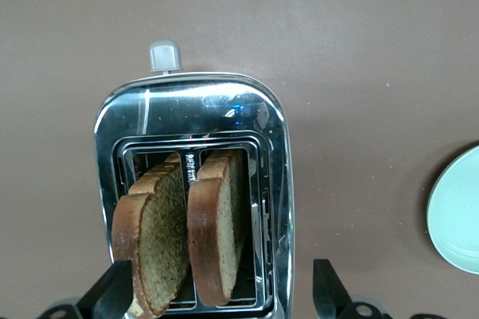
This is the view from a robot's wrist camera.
Q: Operator check: the bread slice at (150,237) left or right of TCP? Tell me briefly.
A: Left, judging by the image.
Q: Can you see if the toaster is left of the fingertips?
A: yes
Q: how far forward along the tool axis is the bread slice at (150,237) relative to the finger tips
No need to be exact. Tell me briefly.
A: Roughly 0.05 m.
Q: Tell me how much farther the gripper must advance to line up with the toaster. No need to be exact. Tell me briefly.
A: 0.07 m from the fingertips.
Q: camera view, up or down, to get the fingers pointed at the toaster
Tell me briefly.
A: Up in the wrist-cam view.
